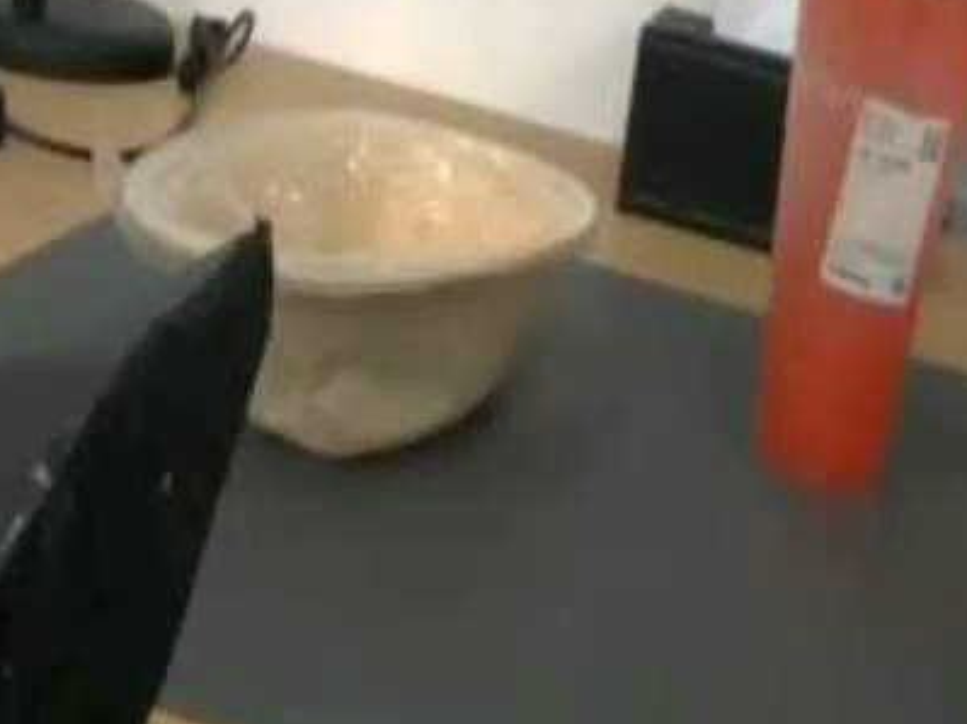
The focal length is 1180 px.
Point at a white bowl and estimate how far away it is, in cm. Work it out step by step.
Location: (418, 306)
Edges: (124, 178), (519, 345)
Size in the image = sqrt((519 - 124)^2 + (345 - 178)^2) = 429 px
True size: about 14.7 cm
Depth = focal length * true size / size in the image = 1180 * 14.7 / 429 = 40.4 cm
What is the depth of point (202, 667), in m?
0.33
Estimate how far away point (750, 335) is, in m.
0.64
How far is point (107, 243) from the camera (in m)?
0.55
